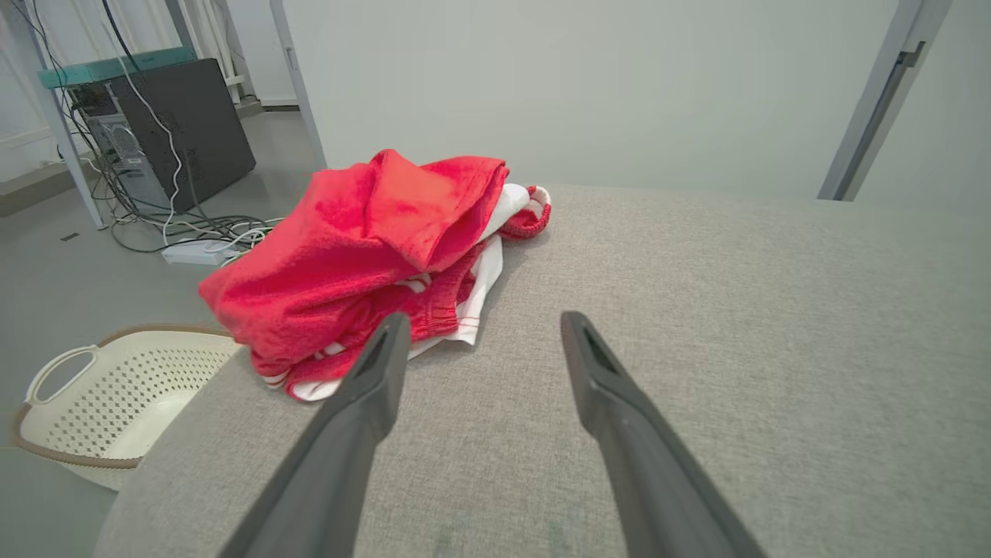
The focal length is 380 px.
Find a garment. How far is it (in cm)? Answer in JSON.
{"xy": [365, 247], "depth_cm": 19.7}
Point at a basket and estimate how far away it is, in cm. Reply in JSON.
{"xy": [108, 395], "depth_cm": 61.4}
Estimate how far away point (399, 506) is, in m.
0.169
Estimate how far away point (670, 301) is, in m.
0.255
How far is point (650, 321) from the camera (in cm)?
24.2
